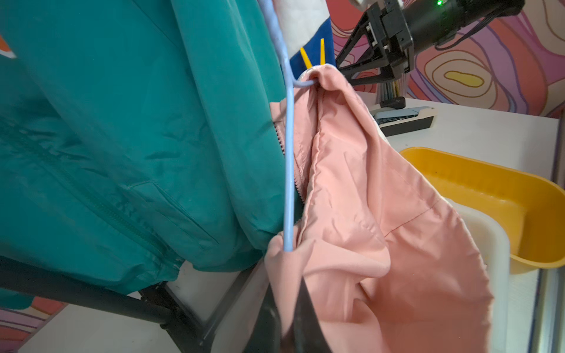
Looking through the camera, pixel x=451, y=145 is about 48.0 cm away.
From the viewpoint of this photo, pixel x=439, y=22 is 23.2 cm away.
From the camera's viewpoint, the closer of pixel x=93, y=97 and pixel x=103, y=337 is pixel x=93, y=97.
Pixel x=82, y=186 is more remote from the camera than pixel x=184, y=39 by 7.7 cm.
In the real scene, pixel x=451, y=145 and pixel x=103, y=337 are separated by 86.0 cm, point to point.
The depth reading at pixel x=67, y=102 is 12.9 cm.
